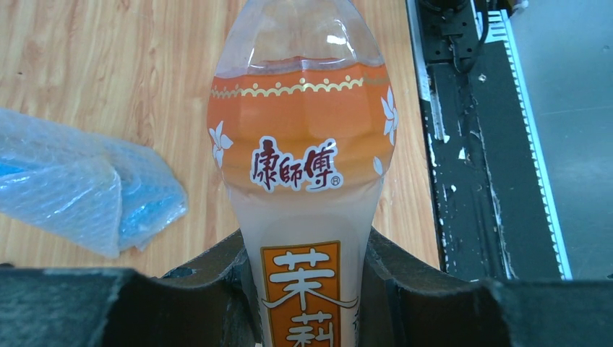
Q: For the log: distance between the orange bottle seen at <302, 137> and the point at <123, 214>?
(A) 32.4 cm (B) 15.7 cm (C) 67.0 cm
A: A
Q: For the log: distance between the point at <549, 201> and the point at <536, 19>?
(A) 14.2 cm (B) 24.6 cm
A: B
Q: For the log: distance between the point at <463, 188> and the point at <485, 312>?
(A) 63.3 cm (B) 36.2 cm
A: B
Q: For the log: distance between the point at <389, 51> and the point at <242, 275>?
(A) 40.9 cm (B) 25.5 cm
A: A
Q: How far does the point at <242, 275> lie from the point of view of this shot?
(A) 31.6 cm (B) 8.0 cm (C) 4.0 cm (D) 15.9 cm
A: B
Q: camera to the point at <549, 201> distance pls
(A) 19.8 cm (B) 11.1 cm (C) 35.1 cm
A: C
